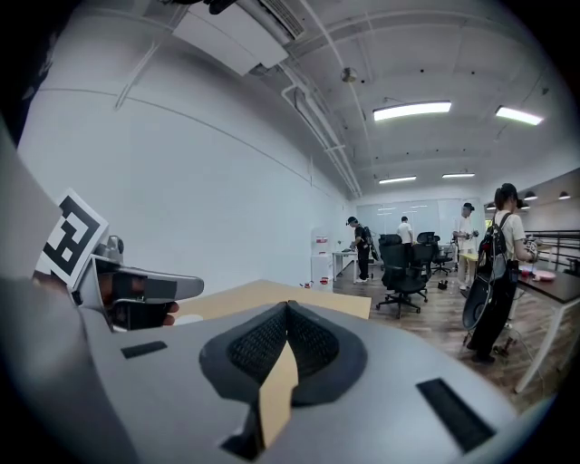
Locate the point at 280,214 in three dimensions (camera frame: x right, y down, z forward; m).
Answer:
(-0.105, -0.234, 1.583)

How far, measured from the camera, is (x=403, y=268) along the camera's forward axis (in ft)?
5.568

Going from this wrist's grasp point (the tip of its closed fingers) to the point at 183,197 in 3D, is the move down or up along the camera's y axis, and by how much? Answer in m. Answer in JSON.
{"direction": "up", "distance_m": 0.296}

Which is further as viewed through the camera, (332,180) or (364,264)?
(332,180)

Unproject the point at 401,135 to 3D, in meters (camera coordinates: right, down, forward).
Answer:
(2.836, -2.498, 2.422)

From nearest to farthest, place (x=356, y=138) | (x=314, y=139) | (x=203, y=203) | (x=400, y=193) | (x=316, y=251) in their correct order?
(x=203, y=203)
(x=316, y=251)
(x=314, y=139)
(x=356, y=138)
(x=400, y=193)

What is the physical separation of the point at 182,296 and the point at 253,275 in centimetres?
116.3

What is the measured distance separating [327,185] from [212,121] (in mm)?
2628

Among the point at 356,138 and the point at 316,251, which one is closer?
the point at 316,251

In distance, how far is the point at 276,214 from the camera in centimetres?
153.2

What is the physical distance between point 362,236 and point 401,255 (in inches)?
43.74

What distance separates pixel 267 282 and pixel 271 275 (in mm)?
224

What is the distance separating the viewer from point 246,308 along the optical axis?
0.718 m

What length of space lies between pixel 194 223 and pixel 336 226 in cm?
319.3

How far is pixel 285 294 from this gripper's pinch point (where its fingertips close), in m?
0.895

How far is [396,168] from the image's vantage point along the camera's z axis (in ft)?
12.046

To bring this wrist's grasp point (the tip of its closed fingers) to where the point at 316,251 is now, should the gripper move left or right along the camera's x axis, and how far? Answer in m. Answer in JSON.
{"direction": "right", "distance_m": 0.444}

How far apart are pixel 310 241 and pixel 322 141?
64.67 inches

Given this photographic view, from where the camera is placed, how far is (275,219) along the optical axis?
4.965 ft

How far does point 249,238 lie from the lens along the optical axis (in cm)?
121.0

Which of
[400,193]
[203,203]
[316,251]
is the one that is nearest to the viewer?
[203,203]

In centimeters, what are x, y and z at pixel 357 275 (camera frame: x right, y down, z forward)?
(165.0, 101.1, 305.5)

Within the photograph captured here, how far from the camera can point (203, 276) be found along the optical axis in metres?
0.842

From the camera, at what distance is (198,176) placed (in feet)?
2.715

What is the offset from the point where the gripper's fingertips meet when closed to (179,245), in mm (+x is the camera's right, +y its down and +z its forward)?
(-683, 15, 622)

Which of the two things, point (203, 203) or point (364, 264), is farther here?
point (364, 264)

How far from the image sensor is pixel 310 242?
218.7 centimetres
